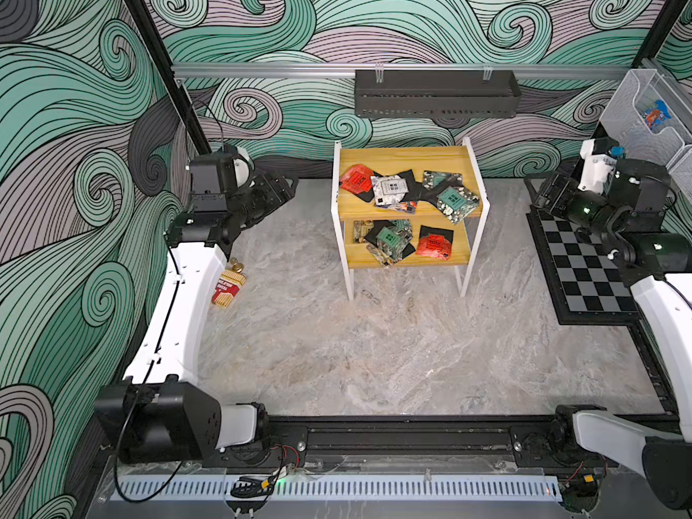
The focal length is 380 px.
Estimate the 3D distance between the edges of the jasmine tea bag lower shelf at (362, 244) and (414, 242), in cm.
11.9
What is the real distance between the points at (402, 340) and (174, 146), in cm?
79.9
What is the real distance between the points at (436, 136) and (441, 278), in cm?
44.5
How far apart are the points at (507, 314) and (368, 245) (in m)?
0.393
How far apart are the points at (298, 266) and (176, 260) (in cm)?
55.8
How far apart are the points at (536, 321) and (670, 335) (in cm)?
50.6
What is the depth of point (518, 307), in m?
0.948
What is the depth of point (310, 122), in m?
1.126
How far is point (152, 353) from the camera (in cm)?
41.5
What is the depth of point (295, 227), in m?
1.114
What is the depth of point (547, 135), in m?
1.156
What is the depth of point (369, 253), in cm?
86.3
